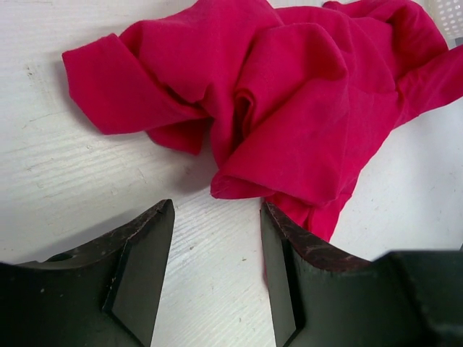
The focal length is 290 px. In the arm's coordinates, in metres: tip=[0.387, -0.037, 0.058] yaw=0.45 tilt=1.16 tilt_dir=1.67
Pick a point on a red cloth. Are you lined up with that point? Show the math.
Red cloth: at (301, 90)
Going straight down, the gripper lands at: (177, 209)
Gap right in the picture: about 0.051 m
Gap up in the picture: about 0.073 m
Picture right, in the arm's axes = (cos(yaw), sin(yaw)) = (cos(0.45), sin(0.45)) = (0.900, 0.435)
Picture up, in the arm's axes = (-sin(yaw), cos(yaw)) = (-0.435, 0.900)
Move = gap right * picture right + gap up * picture up = 0.051 * (0.900, 0.435) + 0.073 * (-0.435, 0.900) = (0.014, 0.088) m
Goal = tip + move = (0.387, -0.037) + (0.014, 0.088) = (0.401, 0.051) m
Length of the move = sqrt(0.014^2 + 0.088^2) = 0.089 m
Lined up (within 0.02 m)? 0.089 >= 0.02, so no
